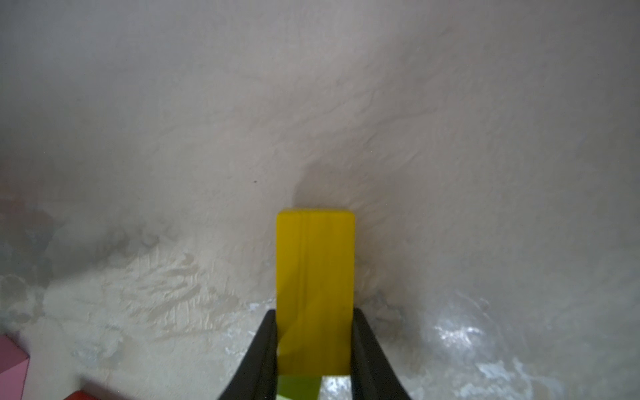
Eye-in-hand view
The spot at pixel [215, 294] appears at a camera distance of 0.115 meters.
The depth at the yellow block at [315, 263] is 0.087 meters.
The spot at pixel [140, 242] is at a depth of 0.124 meters.
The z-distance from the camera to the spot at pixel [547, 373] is 0.085 meters.
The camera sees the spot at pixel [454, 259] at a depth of 0.089 meters.
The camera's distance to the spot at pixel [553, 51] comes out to 0.078 meters.
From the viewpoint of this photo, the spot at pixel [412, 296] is 0.094 meters away.
